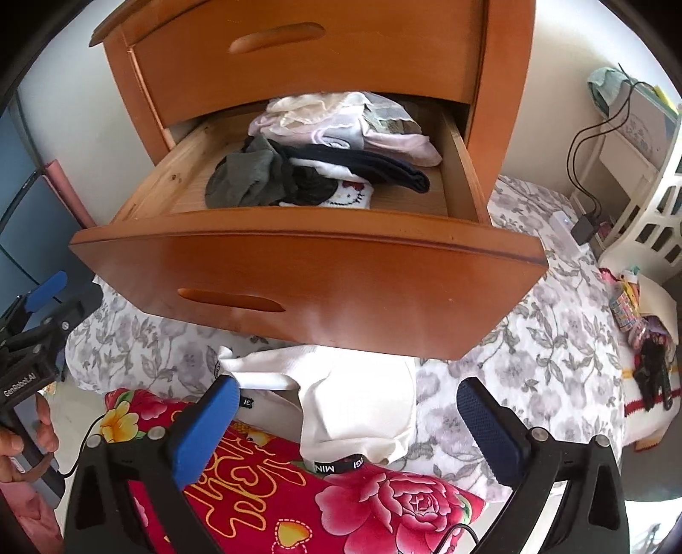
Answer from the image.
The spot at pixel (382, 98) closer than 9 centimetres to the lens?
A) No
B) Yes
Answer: A)
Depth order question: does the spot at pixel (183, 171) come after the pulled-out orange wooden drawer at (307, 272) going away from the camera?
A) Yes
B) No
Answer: A)
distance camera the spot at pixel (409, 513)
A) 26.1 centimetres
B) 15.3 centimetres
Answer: B)
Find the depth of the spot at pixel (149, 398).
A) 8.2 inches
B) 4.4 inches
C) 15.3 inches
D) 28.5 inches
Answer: A)
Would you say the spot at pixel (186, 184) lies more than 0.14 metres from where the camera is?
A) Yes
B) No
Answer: A)
